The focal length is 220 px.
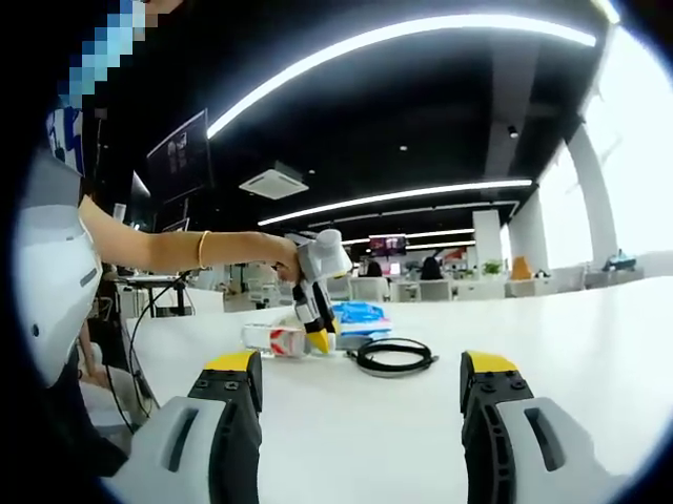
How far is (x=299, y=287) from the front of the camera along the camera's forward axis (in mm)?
352

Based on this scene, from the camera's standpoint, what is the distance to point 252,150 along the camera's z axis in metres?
2.88

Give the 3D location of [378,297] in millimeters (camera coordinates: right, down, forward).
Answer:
(267, 559, 2930)

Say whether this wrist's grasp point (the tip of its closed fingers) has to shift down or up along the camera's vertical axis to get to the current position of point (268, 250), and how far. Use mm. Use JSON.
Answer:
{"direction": "up", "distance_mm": 64}

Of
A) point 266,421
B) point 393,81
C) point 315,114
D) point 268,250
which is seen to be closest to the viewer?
point 266,421

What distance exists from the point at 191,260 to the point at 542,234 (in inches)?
207.61

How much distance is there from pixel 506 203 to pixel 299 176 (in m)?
4.87

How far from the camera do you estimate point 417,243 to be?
224.08 inches

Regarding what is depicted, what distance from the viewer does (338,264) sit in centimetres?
35.1

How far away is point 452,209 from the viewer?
550.0 cm

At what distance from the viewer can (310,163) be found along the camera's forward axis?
344.5 cm

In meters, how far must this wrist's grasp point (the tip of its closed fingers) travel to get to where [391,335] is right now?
0.42

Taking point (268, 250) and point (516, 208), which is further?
point (516, 208)

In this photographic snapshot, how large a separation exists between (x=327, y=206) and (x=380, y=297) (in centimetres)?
271.8

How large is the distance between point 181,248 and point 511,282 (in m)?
3.67

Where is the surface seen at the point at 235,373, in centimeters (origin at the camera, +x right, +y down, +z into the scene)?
(-5.5, 5.3, 7.9)

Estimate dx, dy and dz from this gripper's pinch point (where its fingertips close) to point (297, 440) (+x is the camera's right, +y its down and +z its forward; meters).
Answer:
(-0.064, 0.103, 0.010)

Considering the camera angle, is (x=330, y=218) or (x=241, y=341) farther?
(x=330, y=218)

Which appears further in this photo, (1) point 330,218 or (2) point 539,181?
(1) point 330,218

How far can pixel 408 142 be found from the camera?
2.91 m

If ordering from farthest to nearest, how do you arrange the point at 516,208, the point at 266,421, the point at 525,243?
the point at 516,208
the point at 525,243
the point at 266,421

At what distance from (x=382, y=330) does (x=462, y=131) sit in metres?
3.13

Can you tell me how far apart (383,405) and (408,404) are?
0.03m

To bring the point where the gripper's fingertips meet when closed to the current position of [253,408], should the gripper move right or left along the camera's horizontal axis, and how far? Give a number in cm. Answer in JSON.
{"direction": "left", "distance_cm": 5.8}

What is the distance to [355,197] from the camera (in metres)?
4.72

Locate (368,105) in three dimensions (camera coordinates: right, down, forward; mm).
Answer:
(124, -1763, 2197)

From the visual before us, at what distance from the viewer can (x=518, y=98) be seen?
1605 mm
